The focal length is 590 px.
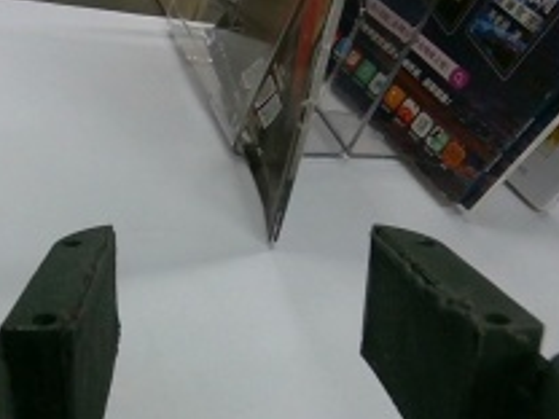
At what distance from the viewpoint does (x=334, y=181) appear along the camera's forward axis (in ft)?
1.180

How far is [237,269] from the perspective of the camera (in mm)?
274

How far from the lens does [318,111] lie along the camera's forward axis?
39.7 centimetres

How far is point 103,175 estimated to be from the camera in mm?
284

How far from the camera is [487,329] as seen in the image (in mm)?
74

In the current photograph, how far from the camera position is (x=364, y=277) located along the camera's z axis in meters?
0.306

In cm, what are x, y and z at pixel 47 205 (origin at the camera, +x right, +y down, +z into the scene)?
(-10.6, -0.2, 25.5)

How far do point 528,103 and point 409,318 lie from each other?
284 mm

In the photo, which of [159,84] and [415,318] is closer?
[415,318]

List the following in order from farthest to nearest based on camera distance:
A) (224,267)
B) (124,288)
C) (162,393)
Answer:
1. (224,267)
2. (124,288)
3. (162,393)

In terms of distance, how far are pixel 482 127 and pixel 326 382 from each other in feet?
0.625

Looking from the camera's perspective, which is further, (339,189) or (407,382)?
(339,189)

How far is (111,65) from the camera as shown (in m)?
0.357

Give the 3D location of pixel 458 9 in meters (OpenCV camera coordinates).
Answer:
(0.105, -0.119, 0.370)

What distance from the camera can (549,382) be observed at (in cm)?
7.2

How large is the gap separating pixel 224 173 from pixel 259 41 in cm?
7.2

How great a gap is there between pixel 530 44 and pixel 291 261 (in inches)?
7.01

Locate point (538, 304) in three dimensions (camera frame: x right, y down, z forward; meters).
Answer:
(0.144, 0.054, 0.349)

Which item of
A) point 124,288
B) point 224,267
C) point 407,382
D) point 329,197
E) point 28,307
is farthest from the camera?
point 329,197

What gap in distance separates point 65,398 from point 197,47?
34.9 cm

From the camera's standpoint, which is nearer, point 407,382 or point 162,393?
point 407,382

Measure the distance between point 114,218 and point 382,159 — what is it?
7.81 inches

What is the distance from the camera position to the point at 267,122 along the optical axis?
31.2cm
